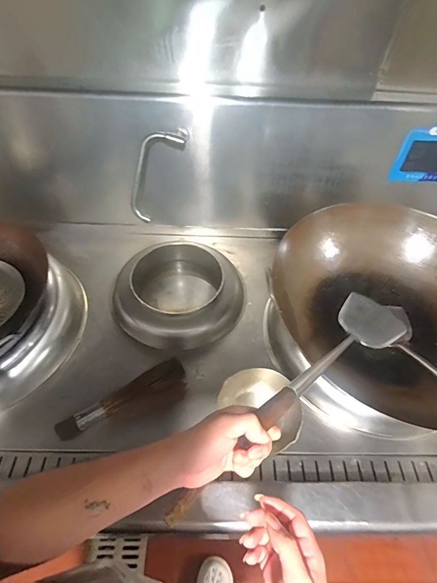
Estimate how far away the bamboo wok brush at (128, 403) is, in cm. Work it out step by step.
Edges: (61, 440), (185, 373)
Physical span across the view ≈ 32.9 cm
Apparent span = √((185 − 61)² + (440 − 373)²) = 141 px
Focal length ≈ 330 px
Distance from the camera = focal length × physical span ÷ apparent span = 330 × 32.9 ÷ 141 = 77.0 cm
